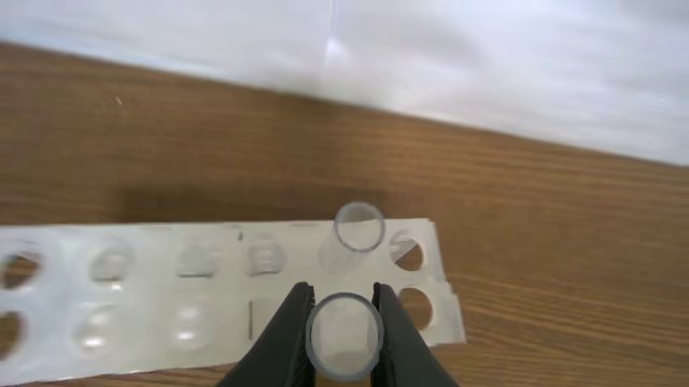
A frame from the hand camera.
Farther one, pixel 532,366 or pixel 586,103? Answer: Pixel 586,103.
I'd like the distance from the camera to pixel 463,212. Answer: 27.6 centimeters.
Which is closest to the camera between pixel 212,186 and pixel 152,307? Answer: Pixel 152,307.
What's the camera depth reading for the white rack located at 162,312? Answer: 13.7 centimeters.
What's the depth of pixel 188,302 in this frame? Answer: 13.9 centimeters.
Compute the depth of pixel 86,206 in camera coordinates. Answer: 23.0 centimeters.
